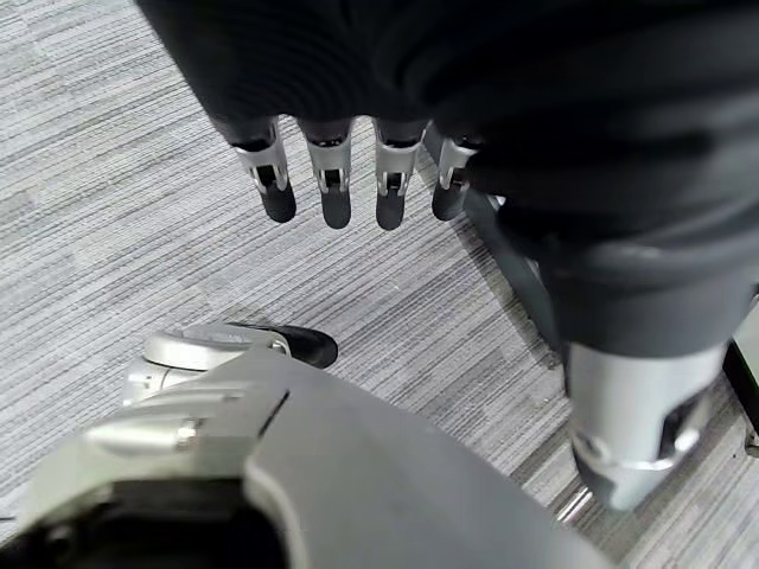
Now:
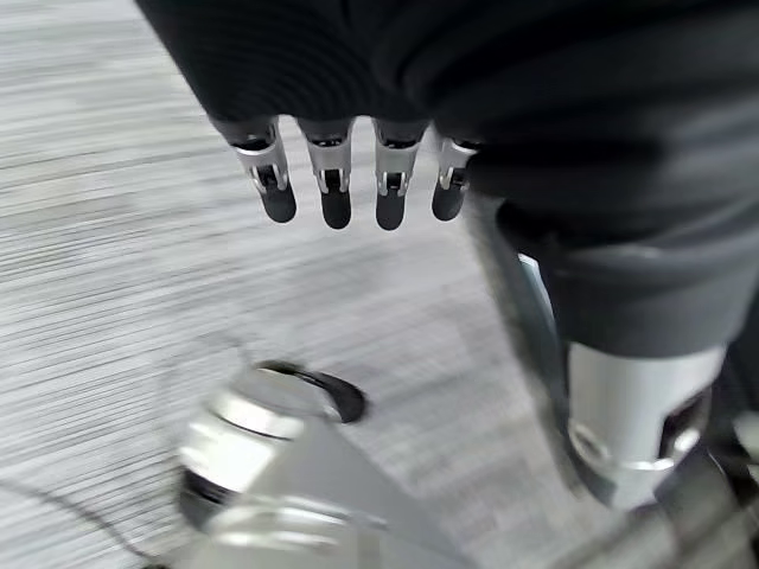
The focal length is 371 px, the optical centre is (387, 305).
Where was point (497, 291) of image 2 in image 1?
hidden
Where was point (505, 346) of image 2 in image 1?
[460, 253]
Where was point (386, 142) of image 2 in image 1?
on the gripper
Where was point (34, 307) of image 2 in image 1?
out of view
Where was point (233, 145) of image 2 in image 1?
on the gripper
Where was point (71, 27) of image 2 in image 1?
out of view
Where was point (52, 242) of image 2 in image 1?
out of view
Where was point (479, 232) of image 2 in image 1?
hidden
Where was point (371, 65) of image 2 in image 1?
on the gripper
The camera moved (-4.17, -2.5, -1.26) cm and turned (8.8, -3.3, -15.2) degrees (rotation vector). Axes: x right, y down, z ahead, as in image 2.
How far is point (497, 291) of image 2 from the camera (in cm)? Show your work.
Same point in image 1: hidden, so can't triangulate
Depth: about 74.2 cm
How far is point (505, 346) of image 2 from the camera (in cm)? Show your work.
Same point in image 1: (460, 253)
Lens distortion: small
Without the rotation = (460, 253) rotated by (-8.8, 3.3, 15.2) degrees = (485, 333)
Disparity in x = 485 - 505 = -20 px
Pixels from centre = 485 - 387 = 98 px
Depth = (focal length * move right - pixels from centre * move ahead) / disparity = (371 * (-4.17) - 98 * (-1.26)) / (-20) = (-1547.07 - (-123.48)) / (-20) = -1423.59 / (-20) = 71.2 cm
